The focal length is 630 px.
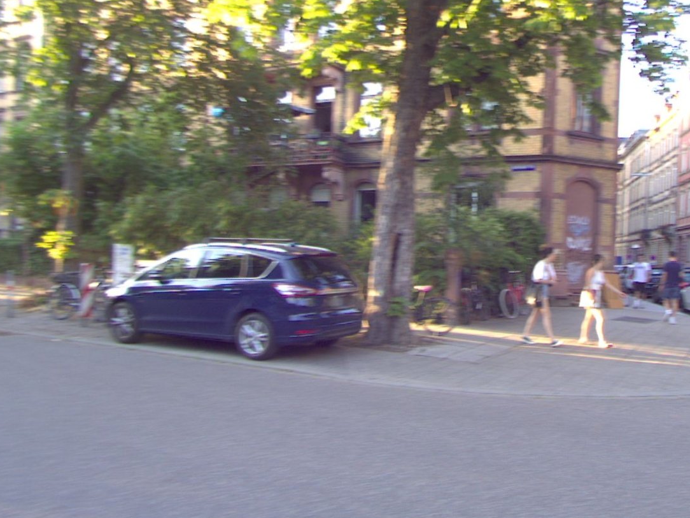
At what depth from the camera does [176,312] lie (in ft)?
33.4

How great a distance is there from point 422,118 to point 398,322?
11.6ft

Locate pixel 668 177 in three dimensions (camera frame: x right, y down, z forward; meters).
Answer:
(31.66, -7.75, 57.63)

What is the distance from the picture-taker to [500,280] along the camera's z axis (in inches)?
614

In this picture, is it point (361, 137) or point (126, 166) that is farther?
point (361, 137)

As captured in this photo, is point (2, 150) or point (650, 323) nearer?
point (650, 323)

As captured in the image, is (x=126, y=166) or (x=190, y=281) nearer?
(x=190, y=281)

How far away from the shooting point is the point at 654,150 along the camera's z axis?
64527 mm

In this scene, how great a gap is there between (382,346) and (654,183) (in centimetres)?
6424

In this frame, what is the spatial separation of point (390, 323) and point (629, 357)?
399 cm

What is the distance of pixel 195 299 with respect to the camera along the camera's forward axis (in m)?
10.1

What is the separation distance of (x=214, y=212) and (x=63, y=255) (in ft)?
11.7

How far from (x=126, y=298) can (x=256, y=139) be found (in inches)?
287

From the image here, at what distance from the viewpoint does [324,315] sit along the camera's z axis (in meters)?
9.39

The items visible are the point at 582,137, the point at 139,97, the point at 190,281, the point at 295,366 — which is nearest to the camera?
the point at 295,366

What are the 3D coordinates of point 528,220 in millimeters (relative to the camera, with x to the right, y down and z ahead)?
(5520, -1111, 18248)

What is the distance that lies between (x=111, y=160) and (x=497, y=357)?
14.6 m

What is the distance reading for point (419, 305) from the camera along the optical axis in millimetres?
13716

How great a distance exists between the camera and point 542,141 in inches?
749

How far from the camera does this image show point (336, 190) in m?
23.7

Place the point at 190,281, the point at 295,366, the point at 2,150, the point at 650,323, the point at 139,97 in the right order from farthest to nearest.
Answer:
the point at 2,150
the point at 139,97
the point at 650,323
the point at 190,281
the point at 295,366

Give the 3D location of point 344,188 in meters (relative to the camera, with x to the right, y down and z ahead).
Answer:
(0.02, -2.49, 23.59)

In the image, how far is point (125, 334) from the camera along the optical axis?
11.1 m
